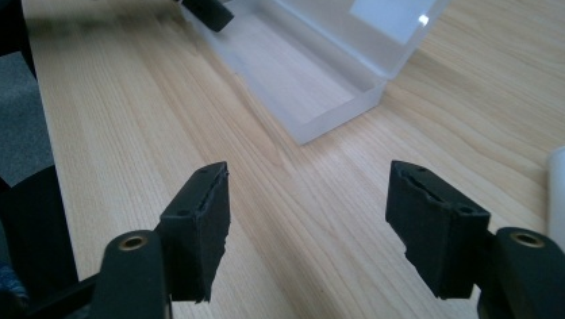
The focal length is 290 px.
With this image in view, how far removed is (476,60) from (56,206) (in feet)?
1.227

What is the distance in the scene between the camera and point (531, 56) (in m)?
0.233

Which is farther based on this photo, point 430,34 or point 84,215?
point 430,34

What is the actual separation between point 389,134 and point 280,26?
6.12 inches

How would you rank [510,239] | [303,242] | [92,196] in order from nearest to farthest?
1. [510,239]
2. [303,242]
3. [92,196]

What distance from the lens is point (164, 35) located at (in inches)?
10.95

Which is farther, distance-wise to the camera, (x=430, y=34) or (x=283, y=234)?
(x=430, y=34)

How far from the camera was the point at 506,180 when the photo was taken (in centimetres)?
16.7

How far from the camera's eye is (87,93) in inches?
9.17

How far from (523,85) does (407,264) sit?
0.563 feet

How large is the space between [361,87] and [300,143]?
0.072 m

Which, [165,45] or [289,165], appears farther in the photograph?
[165,45]

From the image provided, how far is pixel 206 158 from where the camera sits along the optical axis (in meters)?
0.188

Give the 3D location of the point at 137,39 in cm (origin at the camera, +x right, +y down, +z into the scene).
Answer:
(-13.7, -11.3, 27.7)

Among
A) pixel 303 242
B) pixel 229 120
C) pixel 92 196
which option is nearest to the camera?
pixel 303 242

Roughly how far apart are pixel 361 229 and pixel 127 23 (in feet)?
0.981

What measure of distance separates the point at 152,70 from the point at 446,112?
0.756 ft

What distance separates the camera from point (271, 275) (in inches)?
5.62

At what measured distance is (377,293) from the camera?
0.442ft

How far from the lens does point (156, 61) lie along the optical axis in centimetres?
25.3

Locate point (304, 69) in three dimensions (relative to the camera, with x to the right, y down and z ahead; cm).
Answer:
(1.8, -7.2, 23.6)

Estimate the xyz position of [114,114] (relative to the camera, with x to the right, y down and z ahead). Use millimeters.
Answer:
(-125, -34, 217)

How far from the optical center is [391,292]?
13.5cm
